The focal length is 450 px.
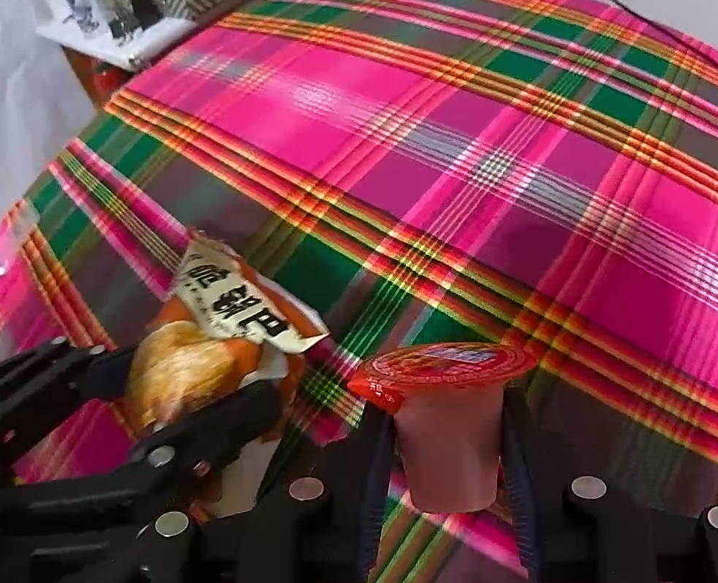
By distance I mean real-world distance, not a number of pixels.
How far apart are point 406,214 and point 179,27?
1.432 ft

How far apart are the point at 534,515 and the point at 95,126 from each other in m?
0.437

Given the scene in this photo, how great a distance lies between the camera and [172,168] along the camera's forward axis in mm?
283

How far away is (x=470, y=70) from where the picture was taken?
0.912 feet

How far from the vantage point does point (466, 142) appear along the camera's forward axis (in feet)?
0.793

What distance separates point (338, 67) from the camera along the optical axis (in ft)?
1.000

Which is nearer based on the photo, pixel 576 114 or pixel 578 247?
pixel 578 247

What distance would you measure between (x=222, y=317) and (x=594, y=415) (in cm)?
14.3

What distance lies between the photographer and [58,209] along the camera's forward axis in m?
0.297

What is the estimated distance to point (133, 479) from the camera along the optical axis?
0.343 feet

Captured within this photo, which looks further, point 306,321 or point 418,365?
point 306,321

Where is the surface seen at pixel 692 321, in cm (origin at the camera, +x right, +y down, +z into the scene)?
(15.0, 1.5, 16.4)

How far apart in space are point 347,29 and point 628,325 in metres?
0.318

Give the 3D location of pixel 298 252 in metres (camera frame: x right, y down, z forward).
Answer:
(-0.031, -0.019, 0.226)

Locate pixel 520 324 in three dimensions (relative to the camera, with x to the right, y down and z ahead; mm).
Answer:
(68, 14, 183)

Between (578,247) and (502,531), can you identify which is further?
(578,247)

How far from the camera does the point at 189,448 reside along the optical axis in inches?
4.77

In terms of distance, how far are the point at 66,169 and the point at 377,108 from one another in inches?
10.82

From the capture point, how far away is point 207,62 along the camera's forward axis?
0.355m

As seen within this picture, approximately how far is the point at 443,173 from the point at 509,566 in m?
0.191

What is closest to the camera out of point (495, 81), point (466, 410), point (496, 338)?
point (466, 410)

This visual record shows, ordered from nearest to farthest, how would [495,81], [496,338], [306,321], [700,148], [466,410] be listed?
[466,410] < [306,321] < [496,338] < [700,148] < [495,81]

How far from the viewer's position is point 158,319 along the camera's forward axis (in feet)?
0.464
